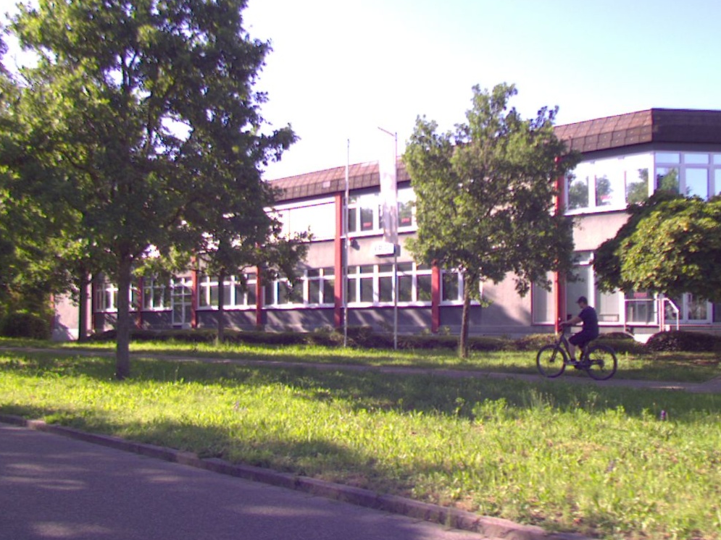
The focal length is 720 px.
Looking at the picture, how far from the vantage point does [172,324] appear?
45493 mm

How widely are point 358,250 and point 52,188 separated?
2208 centimetres

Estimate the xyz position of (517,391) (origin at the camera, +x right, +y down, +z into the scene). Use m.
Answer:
(2.68, 2.03, 12.19)

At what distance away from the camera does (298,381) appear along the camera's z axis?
48.0 ft

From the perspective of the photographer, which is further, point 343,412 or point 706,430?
point 343,412

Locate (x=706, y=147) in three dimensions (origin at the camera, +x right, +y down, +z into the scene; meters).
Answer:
(12.57, -4.32, 26.02)

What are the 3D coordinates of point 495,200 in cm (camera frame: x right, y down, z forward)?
(396, -198, 2117)

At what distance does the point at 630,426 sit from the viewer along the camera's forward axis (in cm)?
918

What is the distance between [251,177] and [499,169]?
874 centimetres

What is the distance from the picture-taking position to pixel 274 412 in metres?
10.8

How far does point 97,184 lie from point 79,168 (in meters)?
2.74

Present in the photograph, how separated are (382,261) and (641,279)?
17759 mm

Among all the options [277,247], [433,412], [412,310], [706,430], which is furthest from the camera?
[412,310]

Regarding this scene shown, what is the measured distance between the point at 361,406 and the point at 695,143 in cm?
2022

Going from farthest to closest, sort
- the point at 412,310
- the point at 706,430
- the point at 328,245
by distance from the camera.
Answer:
1. the point at 328,245
2. the point at 412,310
3. the point at 706,430

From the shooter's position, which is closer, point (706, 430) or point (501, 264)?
point (706, 430)

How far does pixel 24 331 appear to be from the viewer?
50689mm

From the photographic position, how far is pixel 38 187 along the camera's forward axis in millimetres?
14119

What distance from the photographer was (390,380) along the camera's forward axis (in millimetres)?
15420

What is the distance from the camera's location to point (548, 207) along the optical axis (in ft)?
74.2

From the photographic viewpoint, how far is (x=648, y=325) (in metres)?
25.7

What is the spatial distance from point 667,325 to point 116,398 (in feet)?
64.0

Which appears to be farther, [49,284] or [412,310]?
[49,284]
